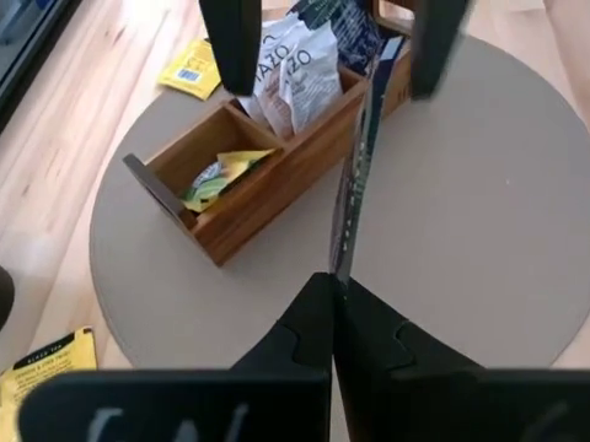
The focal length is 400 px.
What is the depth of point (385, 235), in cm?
27.0
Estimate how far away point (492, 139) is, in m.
0.29
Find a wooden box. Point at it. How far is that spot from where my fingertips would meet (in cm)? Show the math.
Where the fingertips would meet: at (332, 294), depth ~ 11.0 cm
Wooden box: at (266, 190), depth ~ 26.5 cm
Ahead = object depth - fingertip depth = 26.5 - 11.0 = 15.5 cm
Right of the fingertips ~ -3.0 cm
Down from the fingertips ~ -4.1 cm
Straight-line distance = sqrt(ahead**2 + right**2 + down**2) = sqrt(15.5**2 + (-3.0)**2 + (-4.1)**2) = 16.3 cm
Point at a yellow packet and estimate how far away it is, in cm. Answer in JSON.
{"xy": [66, 355], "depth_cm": 25.8}
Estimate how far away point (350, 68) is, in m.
0.30
